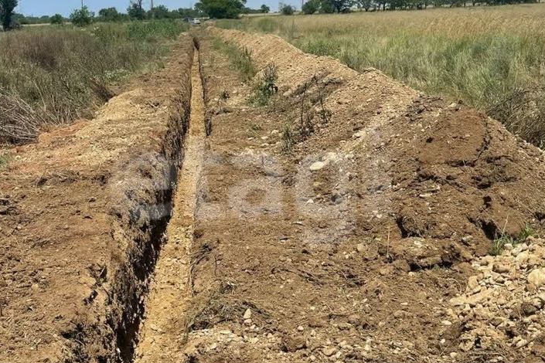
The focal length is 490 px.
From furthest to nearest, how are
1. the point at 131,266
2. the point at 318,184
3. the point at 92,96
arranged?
1. the point at 92,96
2. the point at 318,184
3. the point at 131,266

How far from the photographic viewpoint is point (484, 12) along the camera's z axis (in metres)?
16.7

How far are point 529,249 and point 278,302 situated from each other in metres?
1.86

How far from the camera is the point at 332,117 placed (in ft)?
24.0

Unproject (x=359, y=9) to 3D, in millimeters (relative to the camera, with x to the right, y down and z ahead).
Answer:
(12939, -25560, 74012)

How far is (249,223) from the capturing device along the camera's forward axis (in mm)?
5124

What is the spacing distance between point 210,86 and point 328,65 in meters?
3.64

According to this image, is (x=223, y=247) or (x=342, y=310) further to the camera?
(x=223, y=247)

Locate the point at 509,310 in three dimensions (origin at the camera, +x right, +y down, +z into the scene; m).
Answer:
(1.50, 0.82, 3.18)

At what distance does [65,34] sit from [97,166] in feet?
49.9

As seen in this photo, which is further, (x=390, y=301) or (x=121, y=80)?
(x=121, y=80)

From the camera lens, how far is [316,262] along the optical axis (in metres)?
4.26

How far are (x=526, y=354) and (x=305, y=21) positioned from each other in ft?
109

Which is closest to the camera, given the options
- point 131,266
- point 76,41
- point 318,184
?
point 131,266

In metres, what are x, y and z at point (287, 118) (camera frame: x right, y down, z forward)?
(0.25, -1.08, 8.44)

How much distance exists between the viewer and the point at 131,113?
9.05 m

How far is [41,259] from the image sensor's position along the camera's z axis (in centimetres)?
408

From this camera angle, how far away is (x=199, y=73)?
56.9ft

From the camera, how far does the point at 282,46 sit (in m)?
15.6

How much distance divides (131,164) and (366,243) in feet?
10.9

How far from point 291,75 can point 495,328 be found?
8.56 m

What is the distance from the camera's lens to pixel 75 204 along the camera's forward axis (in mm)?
5171

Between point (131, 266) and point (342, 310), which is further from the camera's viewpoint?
point (131, 266)
